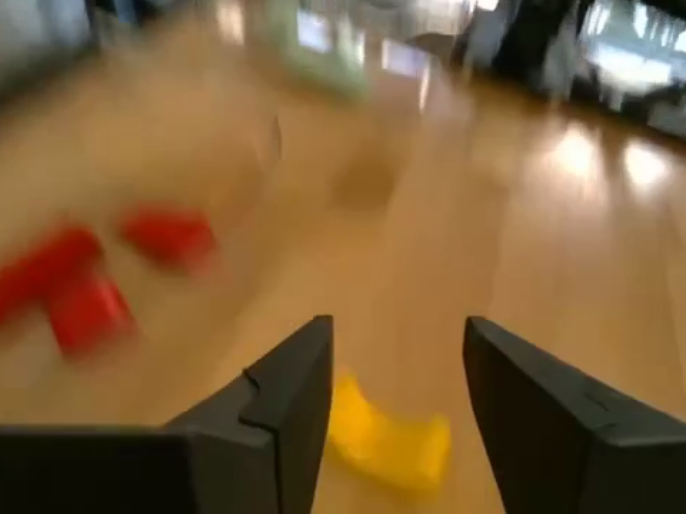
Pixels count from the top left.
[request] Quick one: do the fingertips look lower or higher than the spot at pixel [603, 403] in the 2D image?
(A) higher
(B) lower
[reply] A
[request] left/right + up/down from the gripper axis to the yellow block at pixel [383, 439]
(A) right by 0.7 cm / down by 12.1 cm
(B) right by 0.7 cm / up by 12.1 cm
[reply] A
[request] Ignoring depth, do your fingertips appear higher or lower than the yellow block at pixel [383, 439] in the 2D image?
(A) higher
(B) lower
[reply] A
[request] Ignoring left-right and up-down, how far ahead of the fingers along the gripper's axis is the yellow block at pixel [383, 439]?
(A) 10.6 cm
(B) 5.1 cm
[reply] A
